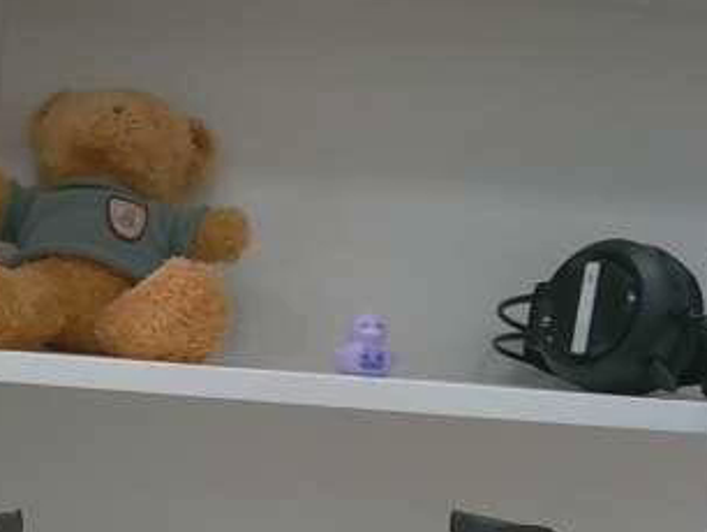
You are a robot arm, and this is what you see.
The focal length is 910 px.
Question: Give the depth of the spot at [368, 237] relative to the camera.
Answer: Approx. 775 millimeters.

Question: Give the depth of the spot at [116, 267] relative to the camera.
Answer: Approx. 619 millimeters.

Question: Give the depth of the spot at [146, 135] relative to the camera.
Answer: Approx. 655 millimeters.

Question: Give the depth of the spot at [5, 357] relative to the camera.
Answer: Approx. 499 millimeters.

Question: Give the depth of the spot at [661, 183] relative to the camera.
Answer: Approx. 812 millimeters.

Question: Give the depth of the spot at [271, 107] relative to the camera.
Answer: Approx. 774 millimeters.

